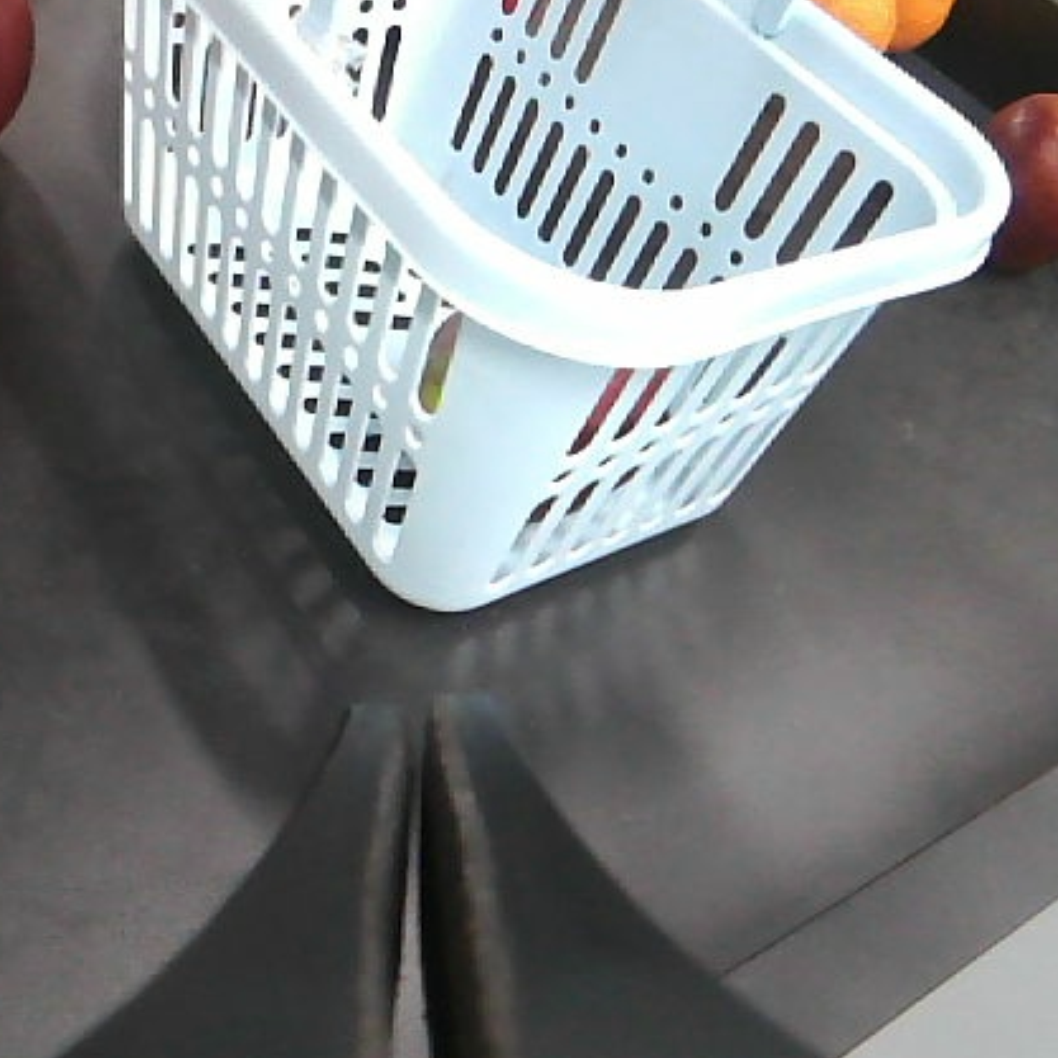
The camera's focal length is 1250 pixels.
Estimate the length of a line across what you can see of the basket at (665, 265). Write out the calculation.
Physical size: about 26.4 cm
Opposite edges: (158, 265), (978, 265)
Size in the image = 978 - 158 = 820 px
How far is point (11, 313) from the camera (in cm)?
44.0
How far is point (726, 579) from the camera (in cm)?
44.0
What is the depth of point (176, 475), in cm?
40.8
